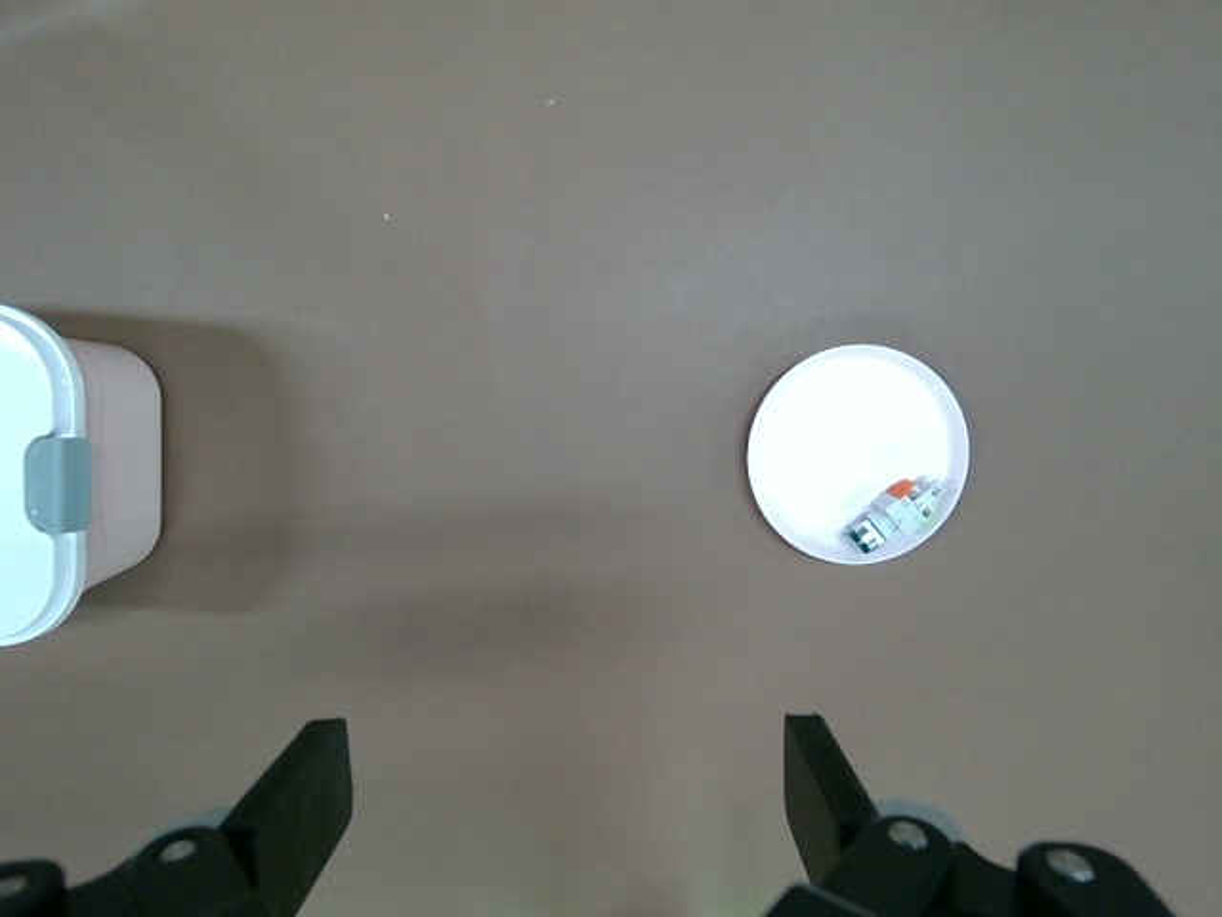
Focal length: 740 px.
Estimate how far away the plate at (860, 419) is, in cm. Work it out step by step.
Physical span ≈ 18.7 cm
Edge pixels: (779, 533), (937, 375)
Apparent span = √((937 − 779)² + (533 − 375)²) = 223 px
Distance from the camera = focal length × physical span ÷ apparent span = 740 × 18.7 ÷ 223 = 62.1 cm
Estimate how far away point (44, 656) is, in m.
0.673
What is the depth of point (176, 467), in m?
0.651
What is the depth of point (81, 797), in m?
0.686
